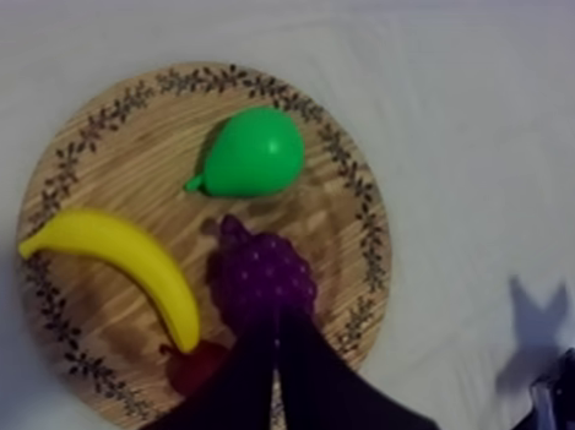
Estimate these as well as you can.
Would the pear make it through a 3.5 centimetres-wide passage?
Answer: no
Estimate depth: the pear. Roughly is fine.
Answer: It's 37 centimetres away.
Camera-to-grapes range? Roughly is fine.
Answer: Approximately 36 centimetres.
